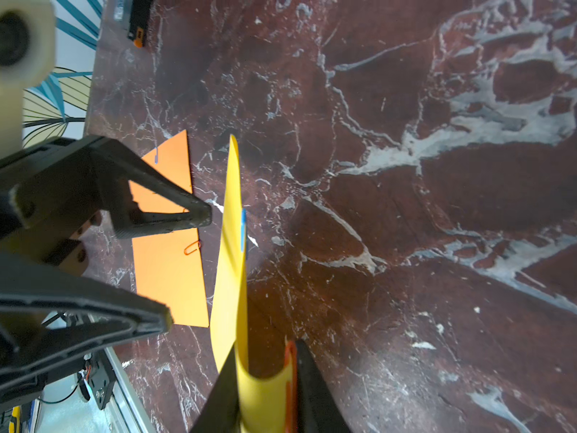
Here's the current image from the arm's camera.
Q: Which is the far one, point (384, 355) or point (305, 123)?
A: point (305, 123)
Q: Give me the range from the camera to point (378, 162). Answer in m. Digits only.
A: 0.170
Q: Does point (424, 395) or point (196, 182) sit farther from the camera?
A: point (196, 182)
